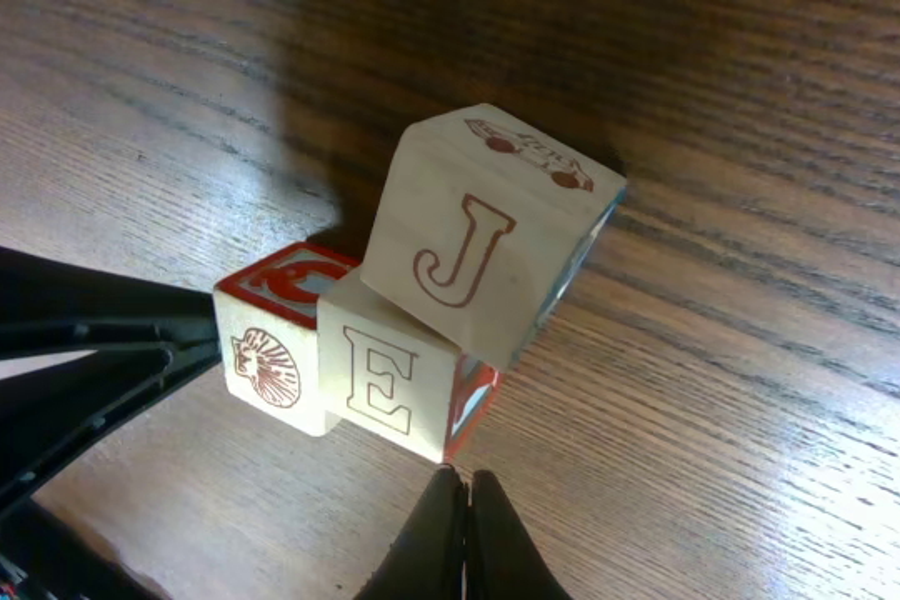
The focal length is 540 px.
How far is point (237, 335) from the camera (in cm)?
12.0
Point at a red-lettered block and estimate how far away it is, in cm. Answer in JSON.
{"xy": [269, 294], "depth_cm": 11.7}
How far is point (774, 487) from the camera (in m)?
0.109
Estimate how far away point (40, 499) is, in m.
0.363
